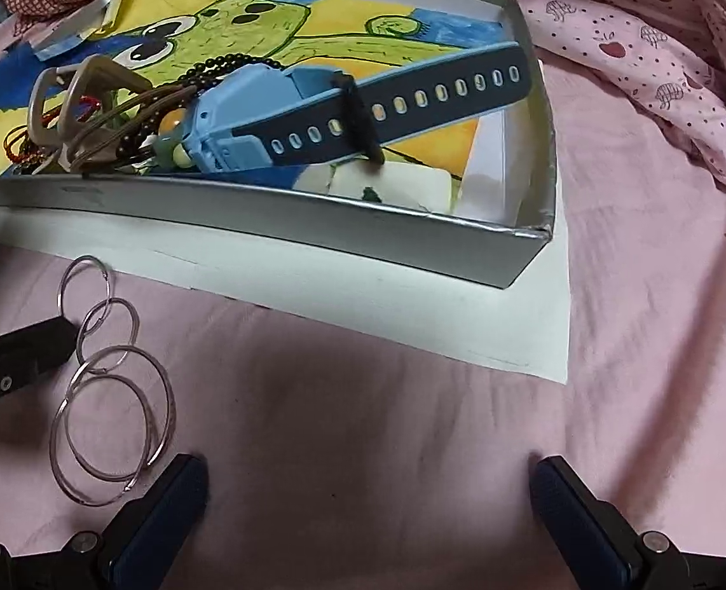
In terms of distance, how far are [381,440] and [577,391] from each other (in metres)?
0.068

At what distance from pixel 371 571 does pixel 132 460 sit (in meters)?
0.077

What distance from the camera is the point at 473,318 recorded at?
0.415 ft

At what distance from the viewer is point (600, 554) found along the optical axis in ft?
0.188

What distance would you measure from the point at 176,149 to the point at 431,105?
0.321ft

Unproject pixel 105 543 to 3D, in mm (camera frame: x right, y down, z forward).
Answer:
(-55, 49, 56)

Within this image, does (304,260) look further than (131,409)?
Yes

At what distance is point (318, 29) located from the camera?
212 millimetres

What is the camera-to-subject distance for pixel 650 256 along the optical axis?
0.142 metres

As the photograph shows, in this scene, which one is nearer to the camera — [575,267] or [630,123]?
[575,267]

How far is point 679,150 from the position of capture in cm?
19.5

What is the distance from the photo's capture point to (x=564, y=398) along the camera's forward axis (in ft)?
0.368

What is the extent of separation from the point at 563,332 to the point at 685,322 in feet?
0.219

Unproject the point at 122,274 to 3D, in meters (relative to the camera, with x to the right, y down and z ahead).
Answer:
(-0.090, -0.011, 0.127)

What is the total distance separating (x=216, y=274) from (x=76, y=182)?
69 millimetres

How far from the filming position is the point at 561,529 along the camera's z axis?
0.077 metres

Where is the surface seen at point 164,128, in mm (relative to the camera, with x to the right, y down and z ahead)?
(-78, -69, 131)

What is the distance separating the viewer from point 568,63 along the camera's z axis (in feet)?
0.748

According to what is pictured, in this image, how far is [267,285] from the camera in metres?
0.128

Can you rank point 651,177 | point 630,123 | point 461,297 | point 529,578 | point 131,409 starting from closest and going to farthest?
point 529,578
point 131,409
point 461,297
point 651,177
point 630,123

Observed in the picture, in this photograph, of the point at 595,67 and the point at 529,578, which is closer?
the point at 529,578

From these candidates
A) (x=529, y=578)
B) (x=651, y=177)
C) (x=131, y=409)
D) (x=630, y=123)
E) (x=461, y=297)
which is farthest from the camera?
(x=630, y=123)

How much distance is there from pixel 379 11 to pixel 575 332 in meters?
0.248
